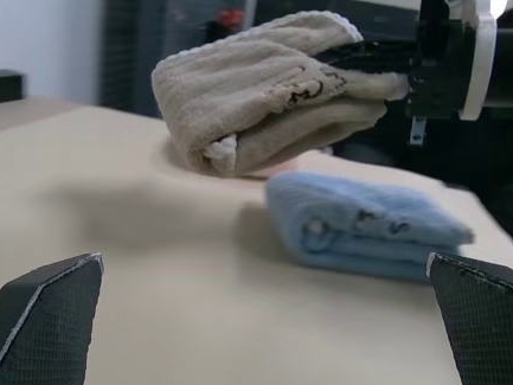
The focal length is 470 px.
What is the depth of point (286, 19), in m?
0.36
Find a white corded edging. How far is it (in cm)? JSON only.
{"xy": [339, 19], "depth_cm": 34.5}
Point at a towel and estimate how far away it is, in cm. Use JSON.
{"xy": [244, 100], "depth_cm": 32.4}
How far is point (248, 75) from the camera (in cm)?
33.6
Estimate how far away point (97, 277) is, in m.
0.10
